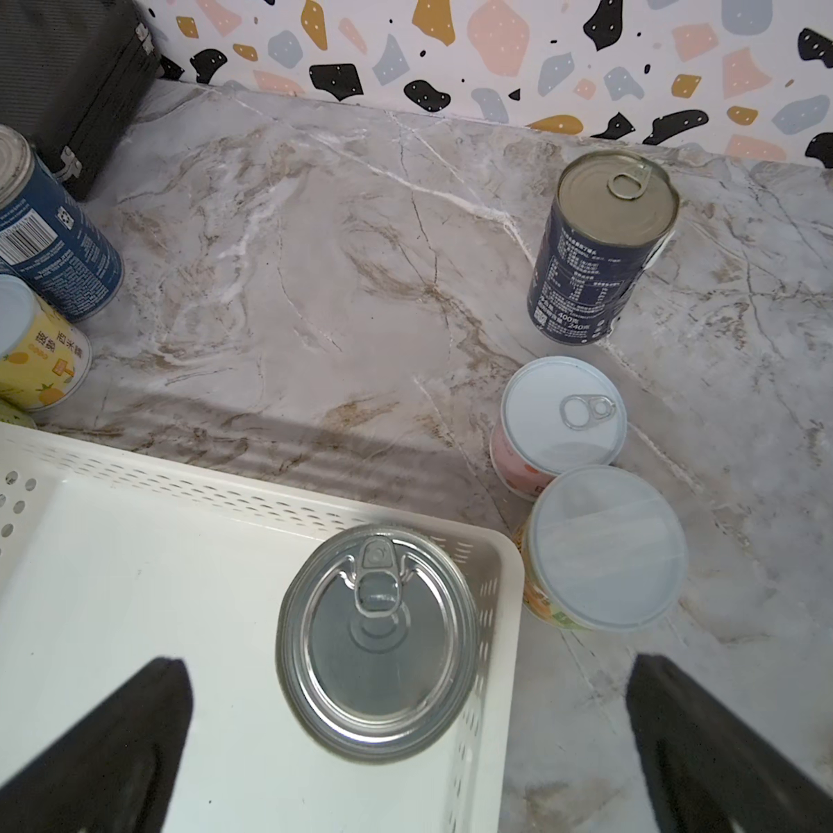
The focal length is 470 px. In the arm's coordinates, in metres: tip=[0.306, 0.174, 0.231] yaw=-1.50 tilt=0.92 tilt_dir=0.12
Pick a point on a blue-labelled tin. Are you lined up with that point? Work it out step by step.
Blue-labelled tin: pixel (377, 643)
Going straight down, the gripper lands at: (431, 671)
Error right in the picture ~ -0.022 m
Error up in the picture ~ 0.010 m
Picture right, in the arm's axes = (cos(yaw), sin(yaw)) = (cos(-1.50), sin(-1.50)) = (0.071, -0.997)
Picture up, in the arm's axes = (-sin(yaw), cos(yaw)) = (0.997, 0.071)
Move = error right * picture right + error up * picture up = -0.022 * (0.071, -0.997) + 0.010 * (0.997, 0.071) = (0.008, 0.023) m
New position = tip + move = (0.306, 0.174) + (0.008, 0.023) = (0.314, 0.197) m
Distance to move = sqrt(0.008**2 + 0.023**2) = 0.024 m
Lined up (within 0.02 m)? 0.024 >= 0.02, so no
